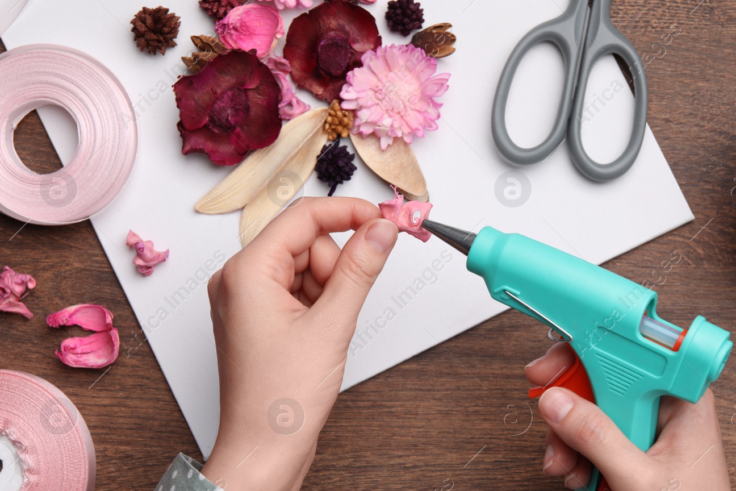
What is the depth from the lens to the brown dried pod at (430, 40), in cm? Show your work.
Opposite edges: (411, 40), (455, 40)
True span across the line of sight ≈ 2.1 cm
Span in the image = 455 − 411 = 44 px
Focal length ≈ 1330 px
Depth = focal length × true span ÷ span in the image = 1330 × 2.1 ÷ 44 = 63.5 cm
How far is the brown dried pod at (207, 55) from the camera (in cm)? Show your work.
Opposite edges: (183, 62), (217, 38)
True span across the line of sight ≈ 1.9 cm
Span in the image = √((217 − 183)² + (62 − 38)²) = 42 px
Depth = focal length × true span ÷ span in the image = 1330 × 1.9 ÷ 42 = 60.2 cm
